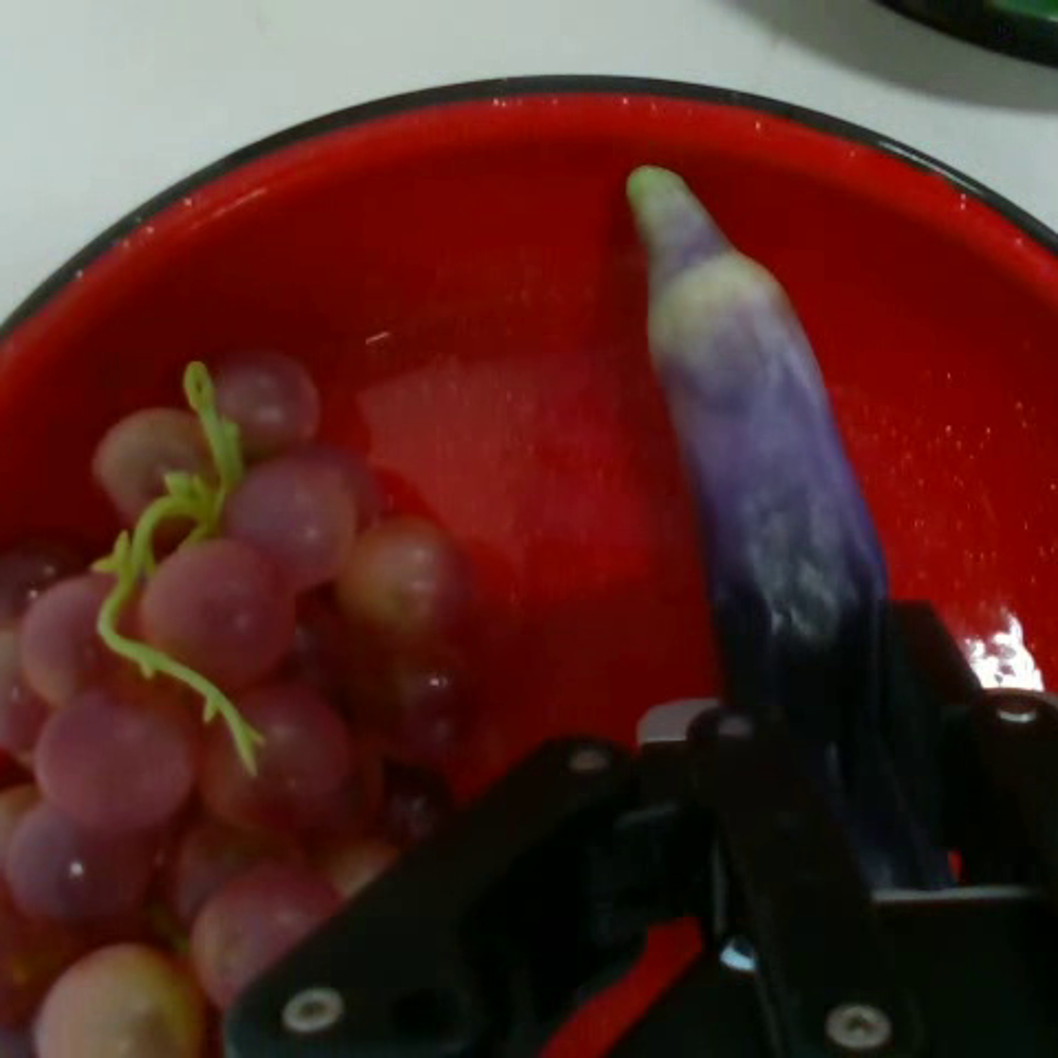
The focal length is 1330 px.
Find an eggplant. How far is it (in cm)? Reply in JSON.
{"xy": [792, 552], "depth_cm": 20.1}
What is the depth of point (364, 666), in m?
0.208
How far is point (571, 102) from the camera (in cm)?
20.8
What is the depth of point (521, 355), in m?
0.240
